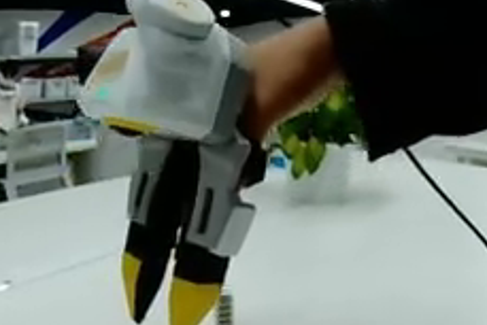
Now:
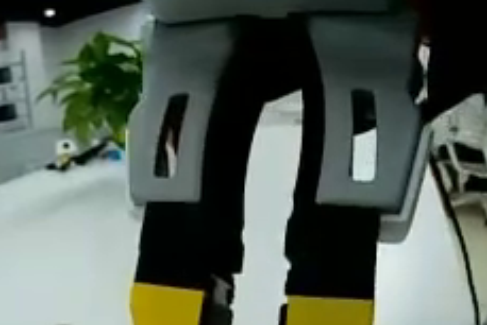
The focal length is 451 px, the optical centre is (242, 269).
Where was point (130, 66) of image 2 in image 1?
hidden
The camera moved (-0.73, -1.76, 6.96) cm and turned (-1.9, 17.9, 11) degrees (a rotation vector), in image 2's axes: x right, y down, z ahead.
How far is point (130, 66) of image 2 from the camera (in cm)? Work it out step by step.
In image 1: hidden, so can't triangulate
Depth by eye ≈ 73.2 cm
